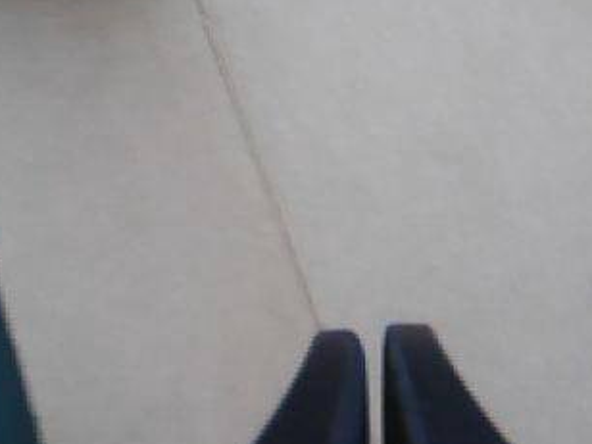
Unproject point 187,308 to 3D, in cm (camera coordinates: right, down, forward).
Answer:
(-3.7, 3.0, 33.7)

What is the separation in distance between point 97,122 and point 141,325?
0.077m

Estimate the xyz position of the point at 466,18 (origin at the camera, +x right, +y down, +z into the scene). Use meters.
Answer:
(0.070, -0.084, 0.381)

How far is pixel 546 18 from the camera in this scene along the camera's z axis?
0.385 meters

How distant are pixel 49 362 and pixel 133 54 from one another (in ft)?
0.382

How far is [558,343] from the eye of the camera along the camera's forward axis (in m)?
0.351

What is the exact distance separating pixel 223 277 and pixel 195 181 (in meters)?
0.037

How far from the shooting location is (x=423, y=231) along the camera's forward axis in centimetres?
35.6

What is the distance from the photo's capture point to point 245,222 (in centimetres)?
34.9

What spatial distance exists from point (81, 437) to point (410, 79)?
177mm

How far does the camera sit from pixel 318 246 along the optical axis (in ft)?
1.152

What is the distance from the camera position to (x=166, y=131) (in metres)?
0.354

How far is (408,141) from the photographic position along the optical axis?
365 millimetres

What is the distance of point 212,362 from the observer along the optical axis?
1.094 feet

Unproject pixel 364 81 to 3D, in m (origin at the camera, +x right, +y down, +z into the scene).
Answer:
(0.027, -0.055, 0.369)

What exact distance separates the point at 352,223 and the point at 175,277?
0.221ft

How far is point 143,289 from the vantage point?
33.6 centimetres

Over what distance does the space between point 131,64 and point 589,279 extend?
0.191 m
